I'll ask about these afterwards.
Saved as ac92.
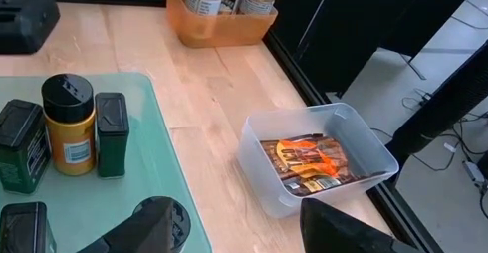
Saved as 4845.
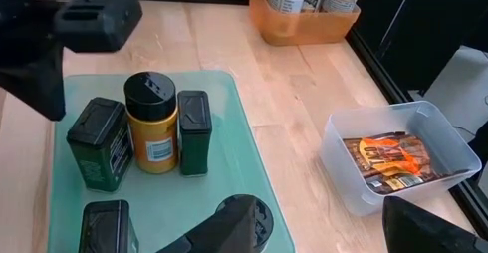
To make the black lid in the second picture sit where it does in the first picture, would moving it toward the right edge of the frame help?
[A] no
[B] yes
[A]

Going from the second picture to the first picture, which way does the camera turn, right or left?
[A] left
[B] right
[B]

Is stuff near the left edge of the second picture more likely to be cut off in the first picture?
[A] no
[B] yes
[B]

